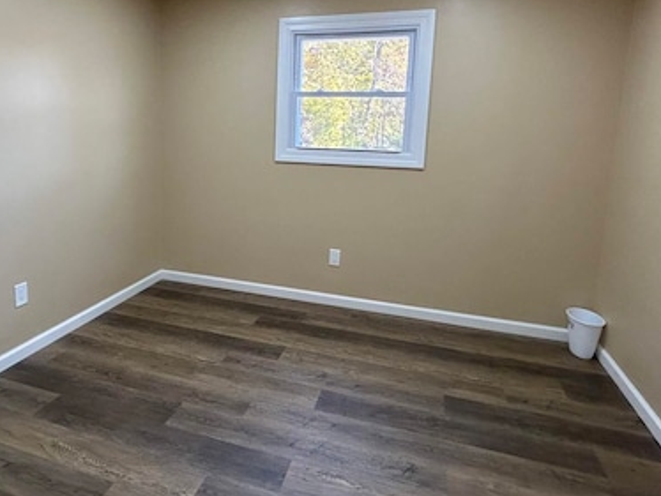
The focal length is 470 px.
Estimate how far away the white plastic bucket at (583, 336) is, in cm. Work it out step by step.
Endpoints: (585, 308), (585, 360)
Real span ≈ 30.5 cm
Span in pixels = 360 − 308 = 52 px
Depth = focal length × real span ÷ span in pixels = 470 × 30.5 ÷ 52 = 275.7 cm
